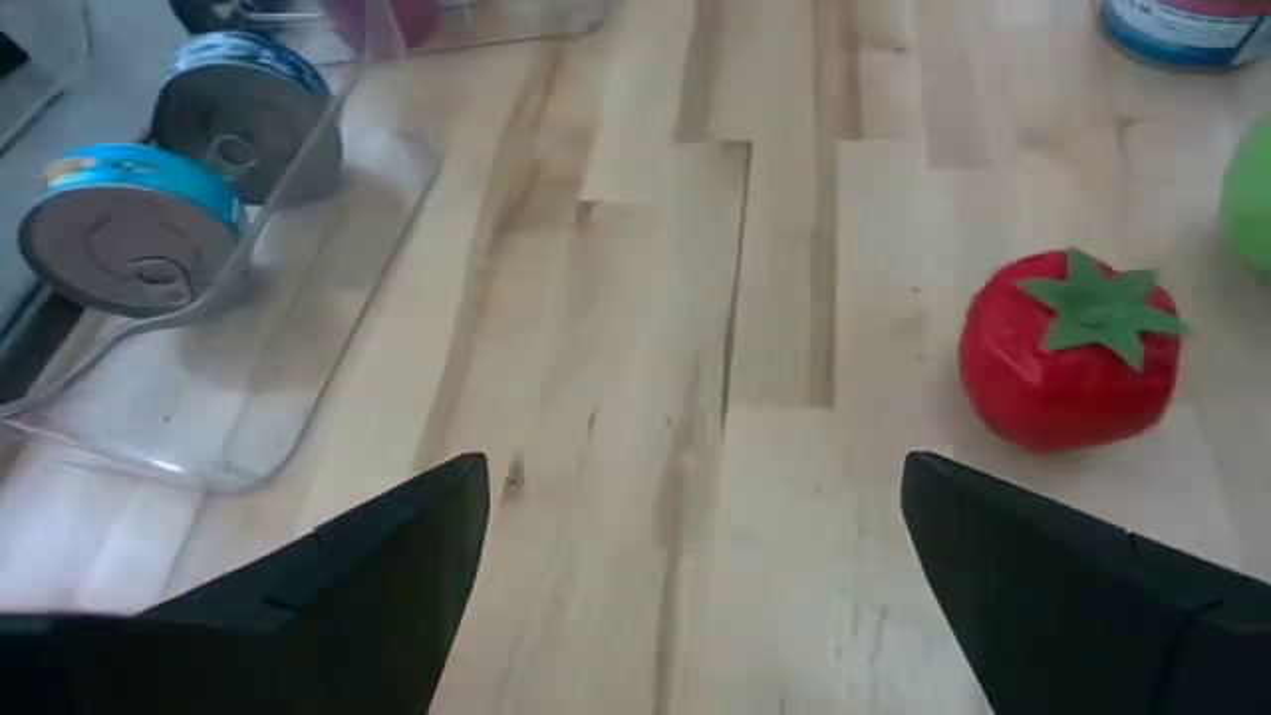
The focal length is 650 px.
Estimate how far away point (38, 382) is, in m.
0.333
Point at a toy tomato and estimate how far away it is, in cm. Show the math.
Location: (1075, 326)
Edges: (1045, 450), (1093, 260)
Apparent size = sqrt((1093 - 1045)**2 + (450 - 260)**2) = 196 px
Actual size ~ 6.4 cm
Distance from the camera = focal length * actual size / apparent size = 650 * 6.4 / 196 = 21.2 cm
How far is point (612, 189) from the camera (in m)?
0.341
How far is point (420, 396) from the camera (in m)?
0.295
